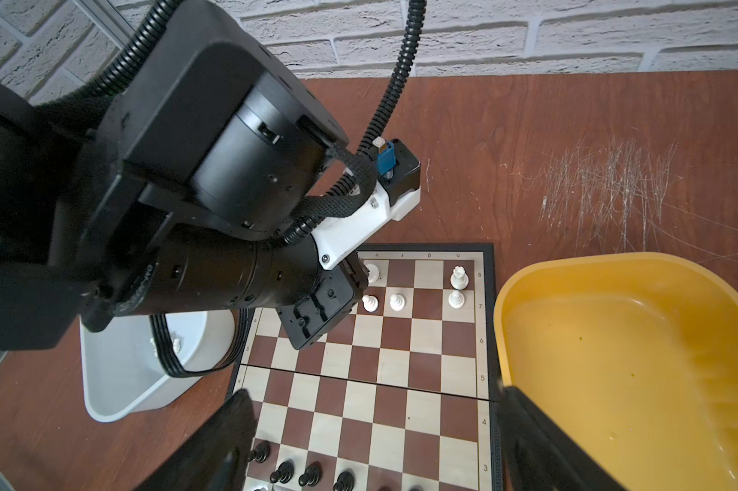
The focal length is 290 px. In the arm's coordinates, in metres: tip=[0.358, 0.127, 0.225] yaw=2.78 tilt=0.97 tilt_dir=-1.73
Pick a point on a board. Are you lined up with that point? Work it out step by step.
Board: at (379, 403)
Going straight down, the gripper lands at: (432, 398)
Gap right in the image ≈ -0.052 m
Gap up in the image ≈ -0.003 m
Image right, in the arm's axes = (cos(yaw), sin(yaw)) = (cos(2.78), sin(2.78)) = (-0.935, 0.354)
Image up, in the arm's axes = (-sin(yaw), cos(yaw)) = (-0.354, -0.935)
Move = gap right * image right + gap up * image up = -0.052 * (-0.935, 0.354) + (-0.003) * (-0.354, -0.935) = (0.050, -0.016) m
Goal = tip + move = (0.358, 0.127) + (0.050, -0.016) = (0.408, 0.111) m
Length of the move = sqrt(0.050^2 + (-0.016)^2) = 0.052 m
Lined up (within 0.02 m)? 0.052 >= 0.02, so no
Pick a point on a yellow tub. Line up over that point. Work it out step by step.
Yellow tub: at (633, 344)
Going straight down, the gripper lands at: (432, 398)
Gap right in the image ≈ 0.178 m
Gap up in the image ≈ 0.038 m
Image right, in the arm's axes = (cos(yaw), sin(yaw)) = (cos(2.78), sin(2.78)) = (-0.935, 0.354)
Image up, in the arm's axes = (-sin(yaw), cos(yaw)) = (-0.354, -0.935)
Move = gap right * image right + gap up * image up = 0.178 * (-0.935, 0.354) + 0.038 * (-0.354, -0.935) = (-0.180, 0.027) m
Goal = tip + move = (0.358, 0.127) + (-0.180, 0.027) = (0.178, 0.154) m
Length of the move = sqrt((-0.180)^2 + 0.027^2) = 0.182 m
Lined up already (within 0.02 m)? 0.182 >= 0.02, so no
